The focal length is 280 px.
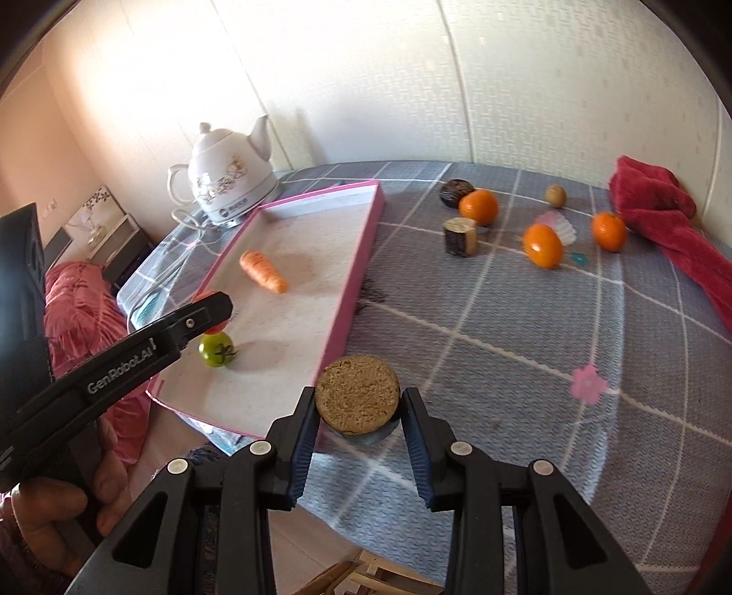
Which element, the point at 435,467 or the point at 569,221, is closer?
the point at 435,467

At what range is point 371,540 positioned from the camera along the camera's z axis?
0.124 metres

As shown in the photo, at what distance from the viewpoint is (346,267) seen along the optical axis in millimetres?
268

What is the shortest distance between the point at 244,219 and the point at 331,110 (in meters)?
0.242

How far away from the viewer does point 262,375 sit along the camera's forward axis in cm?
21.8

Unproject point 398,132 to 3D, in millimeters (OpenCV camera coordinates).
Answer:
(60, -292, 367)

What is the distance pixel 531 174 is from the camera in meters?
0.288

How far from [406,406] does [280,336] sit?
0.161 m

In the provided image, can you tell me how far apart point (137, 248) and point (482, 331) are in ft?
8.413

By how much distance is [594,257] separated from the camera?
0.615 ft

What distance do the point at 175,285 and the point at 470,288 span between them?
35.6 centimetres

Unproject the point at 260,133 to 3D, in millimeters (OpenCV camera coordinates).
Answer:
(-167, -310, 374)

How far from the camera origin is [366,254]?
255mm

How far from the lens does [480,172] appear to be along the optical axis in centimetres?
31.5

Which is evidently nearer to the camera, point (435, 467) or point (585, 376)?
point (435, 467)

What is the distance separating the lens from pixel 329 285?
25.8 cm

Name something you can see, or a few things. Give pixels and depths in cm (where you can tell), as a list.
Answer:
- table [526,366]: 15.9 cm
- crumpled red towel [659,215]
- dark round fruit [455,191]: 26.5 cm
- dark cut block [460,236]: 21.8 cm
- small brown round fruit [555,195]: 22.7 cm

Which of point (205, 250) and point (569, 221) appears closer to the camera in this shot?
point (569, 221)
